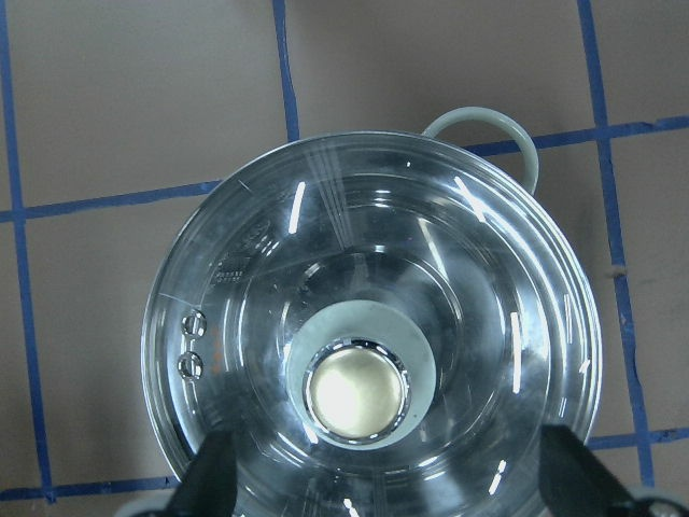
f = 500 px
The spot at pixel [562, 74] from the knob at [357, 394], distance in inches? Tell me briefly. ~12.5 inches
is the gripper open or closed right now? open
Quick one: depth of the knob at [357, 394] in inches? Tell me briefly. Somewhere near 7.9 inches.
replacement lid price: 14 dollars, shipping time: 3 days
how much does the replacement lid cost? 14 dollars
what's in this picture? a clear glass lid with a pale round knob in the middle, seen from above on a tiled surface with blue lines, with dark gripper fingers at the bottom.
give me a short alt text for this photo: top-down view of a round glass lid on a tiled surface with blue grout lines.
What is the depth value of the spot at pixel [45, 241] in inches? Tell me briefly. The depth is 16.5 inches.
